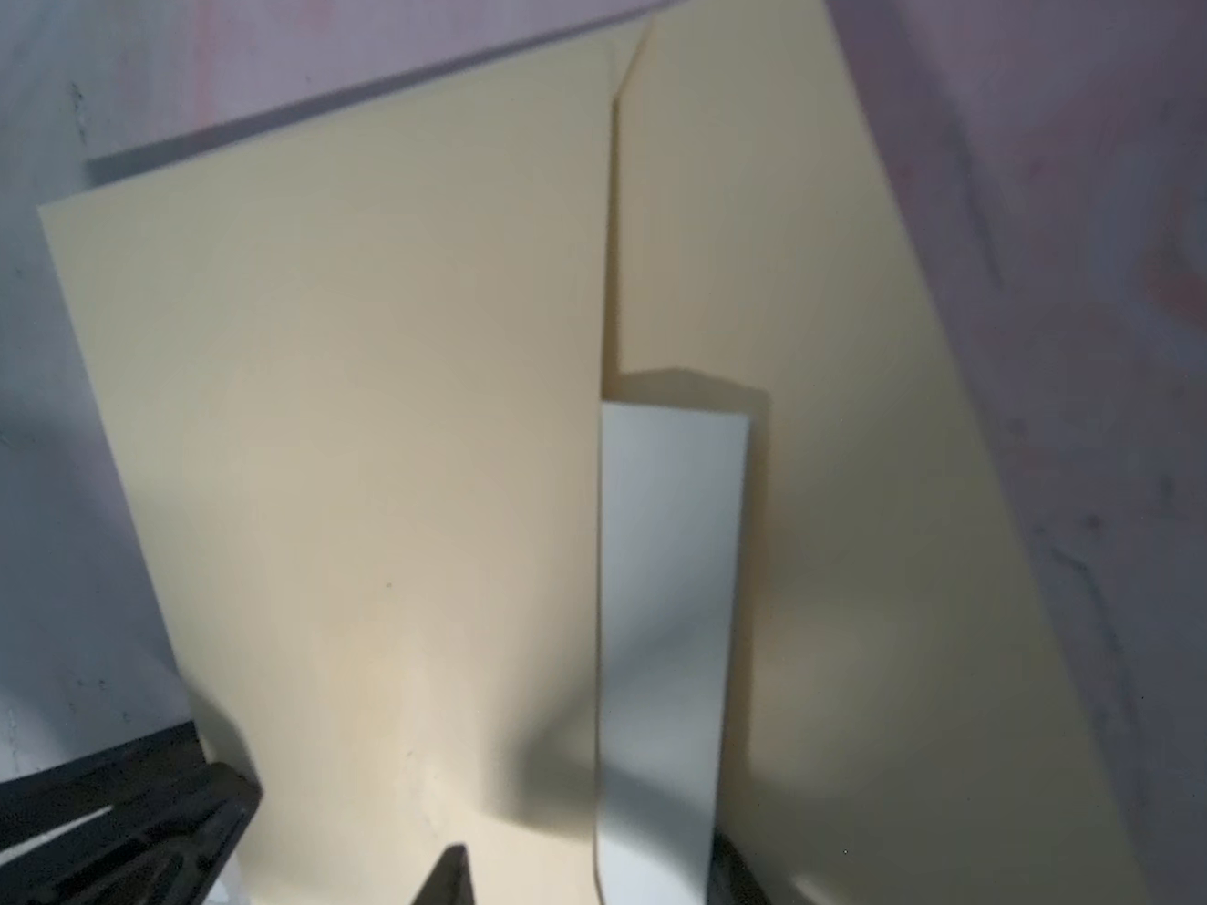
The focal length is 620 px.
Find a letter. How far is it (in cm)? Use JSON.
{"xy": [673, 568], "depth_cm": 8.2}
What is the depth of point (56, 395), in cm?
13.8
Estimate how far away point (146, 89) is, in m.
0.102
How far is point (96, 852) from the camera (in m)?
0.109
